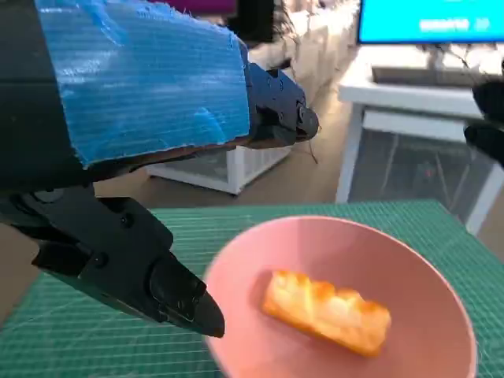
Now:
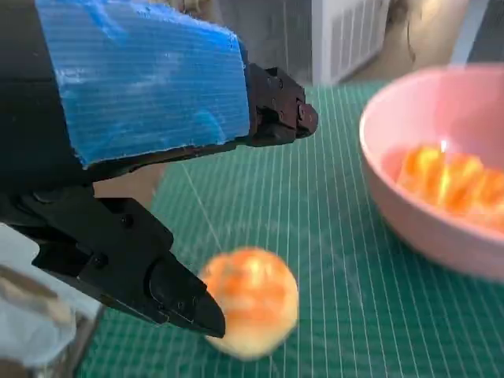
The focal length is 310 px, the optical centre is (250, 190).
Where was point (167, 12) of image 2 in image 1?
on the gripper
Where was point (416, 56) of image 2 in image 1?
[318, 162]
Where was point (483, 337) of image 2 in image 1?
out of view
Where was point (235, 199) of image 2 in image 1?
[100, 336]
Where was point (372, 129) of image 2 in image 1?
[227, 275]
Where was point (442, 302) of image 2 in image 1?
out of view
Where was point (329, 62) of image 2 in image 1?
[244, 163]
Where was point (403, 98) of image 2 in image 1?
[260, 241]
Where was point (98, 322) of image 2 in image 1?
out of view
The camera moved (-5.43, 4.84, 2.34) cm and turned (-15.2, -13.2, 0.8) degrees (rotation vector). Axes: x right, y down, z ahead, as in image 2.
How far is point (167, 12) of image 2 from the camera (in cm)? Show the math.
In image 1: it moves with the camera, so can't triangulate
Depth by eye ≈ 6.4 cm
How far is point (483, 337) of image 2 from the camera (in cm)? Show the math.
In image 1: out of view, so can't triangulate
Depth by eye ≈ 21.0 cm
